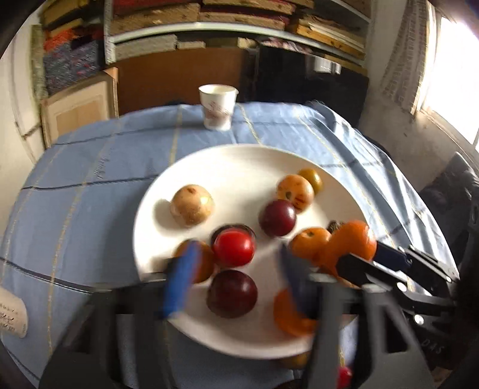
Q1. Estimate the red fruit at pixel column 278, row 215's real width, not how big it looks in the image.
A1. Just about 3.8 cm.

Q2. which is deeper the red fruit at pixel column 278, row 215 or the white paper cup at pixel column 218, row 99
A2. It's the white paper cup.

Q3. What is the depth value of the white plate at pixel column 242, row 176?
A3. The depth is 25.2 cm.

